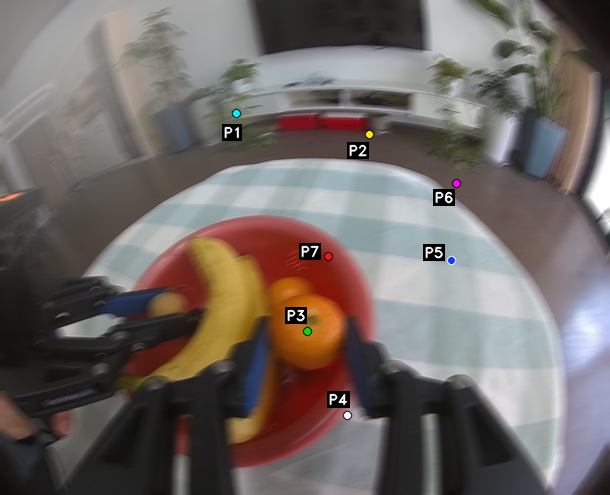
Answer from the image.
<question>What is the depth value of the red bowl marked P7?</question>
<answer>17.0 centimeters</answer>
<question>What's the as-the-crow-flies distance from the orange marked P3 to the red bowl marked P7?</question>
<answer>8.0 centimeters</answer>
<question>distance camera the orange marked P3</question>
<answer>10.1 centimeters</answer>
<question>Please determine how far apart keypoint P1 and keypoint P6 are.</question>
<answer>173.6 centimeters</answer>
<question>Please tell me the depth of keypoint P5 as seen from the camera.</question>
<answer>21.3 centimeters</answer>
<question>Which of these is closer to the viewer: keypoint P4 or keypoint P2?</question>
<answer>keypoint P4</answer>
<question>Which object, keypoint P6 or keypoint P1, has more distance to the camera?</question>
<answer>keypoint P1</answer>
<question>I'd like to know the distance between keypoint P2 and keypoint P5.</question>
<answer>176.8 centimeters</answer>
